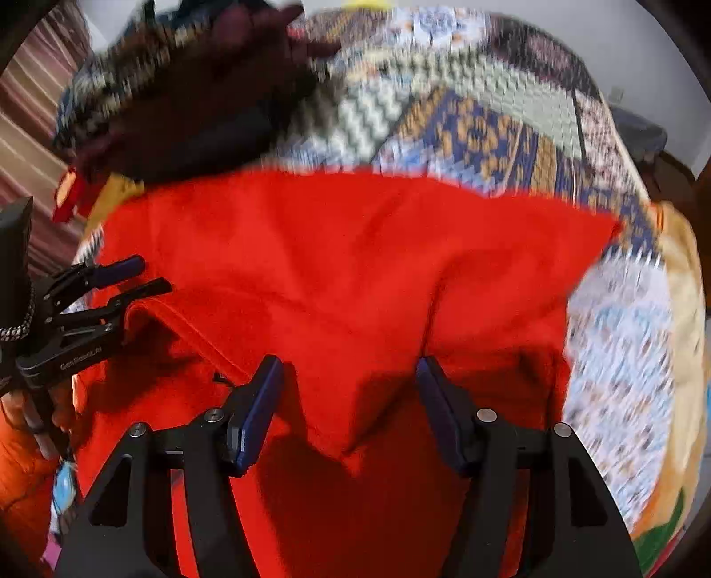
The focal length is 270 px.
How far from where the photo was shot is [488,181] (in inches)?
7.82

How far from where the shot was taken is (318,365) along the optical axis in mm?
127

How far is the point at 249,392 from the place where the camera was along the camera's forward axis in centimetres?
8.7

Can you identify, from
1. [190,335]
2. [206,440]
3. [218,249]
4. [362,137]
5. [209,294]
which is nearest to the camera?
[206,440]

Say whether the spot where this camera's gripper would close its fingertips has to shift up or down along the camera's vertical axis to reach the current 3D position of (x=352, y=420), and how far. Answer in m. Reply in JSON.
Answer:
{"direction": "down", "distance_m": 0.022}

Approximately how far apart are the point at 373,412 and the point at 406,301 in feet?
0.18

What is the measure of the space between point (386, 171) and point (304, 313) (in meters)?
0.14

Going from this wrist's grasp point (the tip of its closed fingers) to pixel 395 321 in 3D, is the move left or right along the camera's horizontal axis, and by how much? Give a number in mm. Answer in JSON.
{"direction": "right", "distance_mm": 22}

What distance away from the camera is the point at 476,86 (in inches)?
9.91

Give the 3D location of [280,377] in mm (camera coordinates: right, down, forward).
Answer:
(-27, 34, 106)

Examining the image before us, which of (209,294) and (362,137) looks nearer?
(209,294)

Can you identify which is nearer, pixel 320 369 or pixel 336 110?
pixel 320 369

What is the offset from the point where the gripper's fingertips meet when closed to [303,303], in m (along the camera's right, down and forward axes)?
(-0.025, -0.032, 0.019)

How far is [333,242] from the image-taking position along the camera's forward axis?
0.506 feet

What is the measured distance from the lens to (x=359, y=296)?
5.35 inches

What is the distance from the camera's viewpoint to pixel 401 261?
0.434 feet

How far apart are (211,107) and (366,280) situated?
0.672 ft

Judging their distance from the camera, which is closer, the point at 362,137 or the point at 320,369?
the point at 320,369

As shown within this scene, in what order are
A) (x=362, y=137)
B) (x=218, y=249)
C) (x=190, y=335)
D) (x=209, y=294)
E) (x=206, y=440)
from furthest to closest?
(x=362, y=137)
(x=218, y=249)
(x=209, y=294)
(x=190, y=335)
(x=206, y=440)

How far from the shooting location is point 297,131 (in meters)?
0.24

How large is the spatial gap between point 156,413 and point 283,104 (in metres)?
0.31

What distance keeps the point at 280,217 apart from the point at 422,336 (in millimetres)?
115

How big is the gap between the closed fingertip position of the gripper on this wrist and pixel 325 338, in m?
0.02

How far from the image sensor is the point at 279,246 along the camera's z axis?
0.16 metres

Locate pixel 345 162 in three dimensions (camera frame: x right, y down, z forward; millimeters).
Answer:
(-1, -116, 222)

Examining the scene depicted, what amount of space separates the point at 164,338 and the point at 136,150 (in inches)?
7.57

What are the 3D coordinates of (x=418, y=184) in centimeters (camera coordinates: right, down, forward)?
(4.6, -7.0, 16.0)
